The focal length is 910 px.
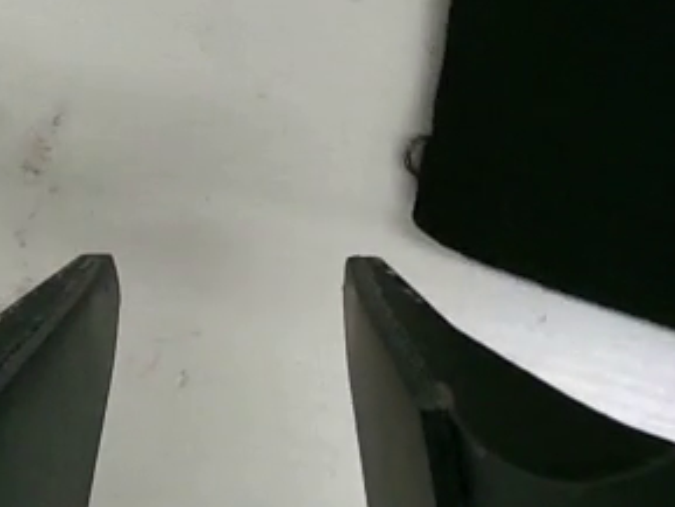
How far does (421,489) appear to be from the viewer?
8.7cm

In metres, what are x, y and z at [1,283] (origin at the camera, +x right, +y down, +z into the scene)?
(-0.084, 0.008, 0.222)

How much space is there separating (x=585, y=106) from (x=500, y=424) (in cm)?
13.5

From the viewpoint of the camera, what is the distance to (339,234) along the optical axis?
0.703 feet

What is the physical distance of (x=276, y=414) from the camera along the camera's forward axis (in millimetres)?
226

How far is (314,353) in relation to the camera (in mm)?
222

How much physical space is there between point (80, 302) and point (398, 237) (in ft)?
0.334

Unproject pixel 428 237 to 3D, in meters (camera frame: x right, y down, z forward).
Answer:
(0.020, -0.004, 0.213)

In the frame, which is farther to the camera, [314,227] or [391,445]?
[314,227]

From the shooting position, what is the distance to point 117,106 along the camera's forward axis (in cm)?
21.0

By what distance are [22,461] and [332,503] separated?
143 mm

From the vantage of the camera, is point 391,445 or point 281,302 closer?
point 391,445

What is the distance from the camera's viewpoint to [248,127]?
8.25 inches

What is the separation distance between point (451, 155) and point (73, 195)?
0.090m

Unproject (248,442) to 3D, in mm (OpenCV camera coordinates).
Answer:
(-22, 46, 228)

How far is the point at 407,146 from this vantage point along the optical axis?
0.209 m

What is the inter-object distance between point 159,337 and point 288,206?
0.046 metres

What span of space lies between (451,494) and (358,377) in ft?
0.207

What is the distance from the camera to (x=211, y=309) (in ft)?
0.724

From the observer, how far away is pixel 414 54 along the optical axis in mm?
204

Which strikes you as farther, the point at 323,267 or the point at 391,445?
the point at 323,267
